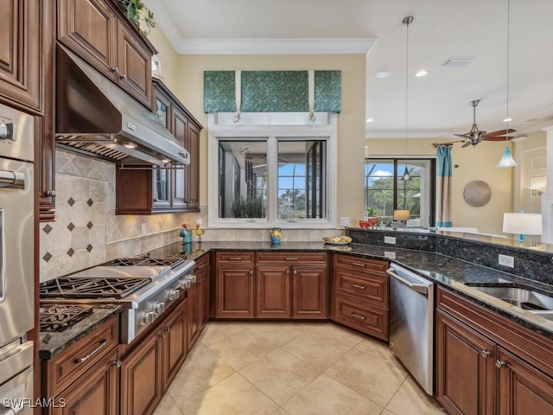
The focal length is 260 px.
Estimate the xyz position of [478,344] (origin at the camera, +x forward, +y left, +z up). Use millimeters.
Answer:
(1432, -1114, -756)

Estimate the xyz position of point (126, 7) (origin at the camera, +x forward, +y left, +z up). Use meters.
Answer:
(1.64, 0.95, 1.26)

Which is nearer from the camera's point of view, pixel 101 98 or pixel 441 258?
pixel 101 98

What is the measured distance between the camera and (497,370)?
52.0 inches

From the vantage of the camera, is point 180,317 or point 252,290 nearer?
point 180,317

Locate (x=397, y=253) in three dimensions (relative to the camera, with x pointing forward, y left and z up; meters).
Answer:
(2.70, -1.27, -0.48)

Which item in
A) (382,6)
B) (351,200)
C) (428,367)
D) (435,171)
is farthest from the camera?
(435,171)

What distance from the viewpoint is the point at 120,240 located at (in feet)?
7.43

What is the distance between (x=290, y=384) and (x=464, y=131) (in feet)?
24.9

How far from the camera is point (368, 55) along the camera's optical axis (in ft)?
11.7

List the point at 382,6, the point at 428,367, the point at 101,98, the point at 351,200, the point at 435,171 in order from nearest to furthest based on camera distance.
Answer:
1. the point at 101,98
2. the point at 428,367
3. the point at 382,6
4. the point at 351,200
5. the point at 435,171

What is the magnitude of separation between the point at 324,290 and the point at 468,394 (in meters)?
1.57

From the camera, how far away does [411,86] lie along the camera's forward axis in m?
4.41

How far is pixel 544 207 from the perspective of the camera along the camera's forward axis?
5637 millimetres

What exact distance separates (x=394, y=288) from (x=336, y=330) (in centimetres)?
89

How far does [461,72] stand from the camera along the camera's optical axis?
3945 mm

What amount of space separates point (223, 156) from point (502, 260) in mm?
3168

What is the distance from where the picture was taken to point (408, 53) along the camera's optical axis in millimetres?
3486

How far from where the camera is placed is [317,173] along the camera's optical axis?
3613mm

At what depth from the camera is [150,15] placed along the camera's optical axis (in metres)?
1.81

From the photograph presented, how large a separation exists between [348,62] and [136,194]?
307 cm

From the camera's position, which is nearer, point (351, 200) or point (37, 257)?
point (37, 257)

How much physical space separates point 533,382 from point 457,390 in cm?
59
